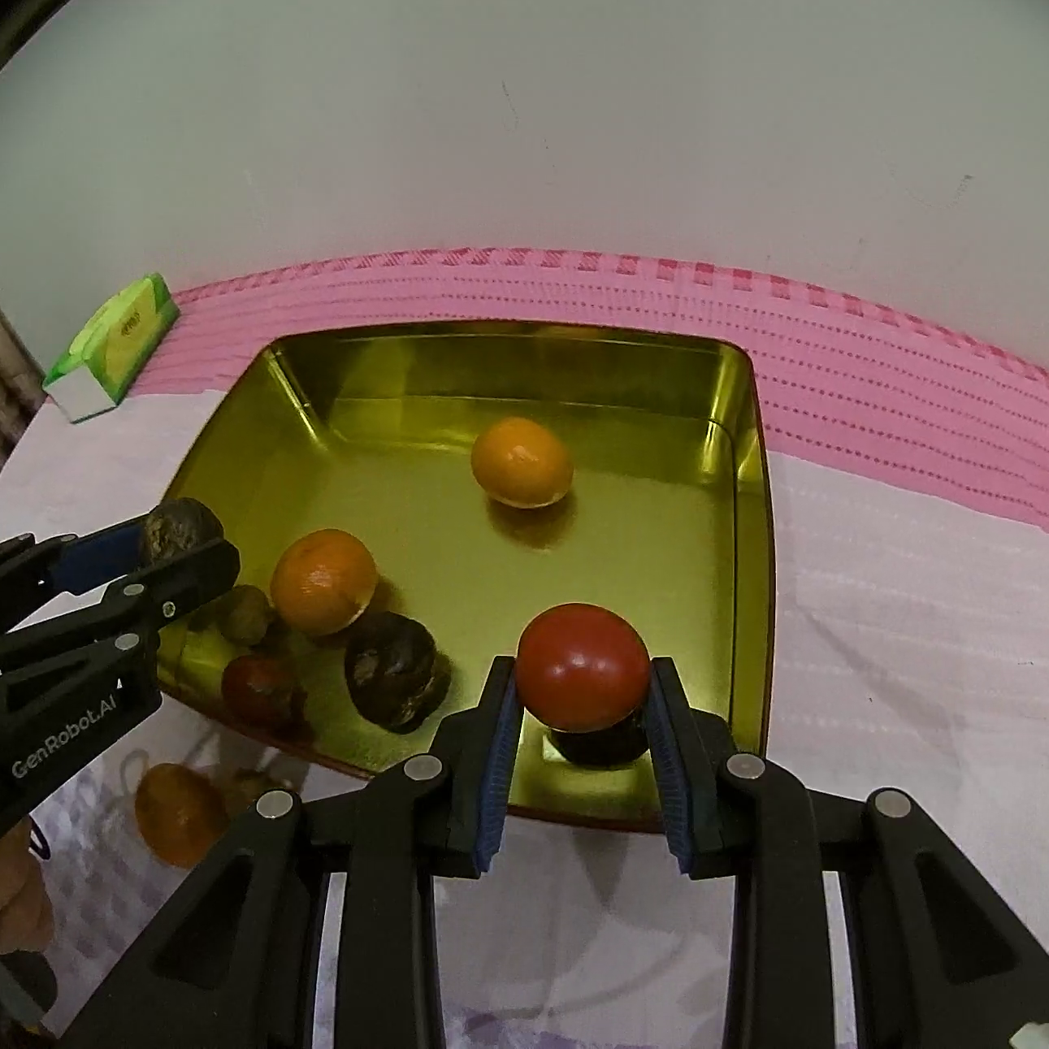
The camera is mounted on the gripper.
So if the reddish fruit located at (259, 687) were to go to where the dark wrinkled fruit located at (177, 521) is, what's that move in the camera's left/right, up/down and forward/back?

0.022 m left, then 0.058 m up, then 0.017 m back

Can you confirm whether the red tomato located at (585, 667) is narrower than 0.063 m? Write 1 for yes and 0 for no.

1

Imagine someone sliding the dark wrinkled fruit located at (177, 521) over to the red tomato located at (585, 667). Right or left, in the image?

right

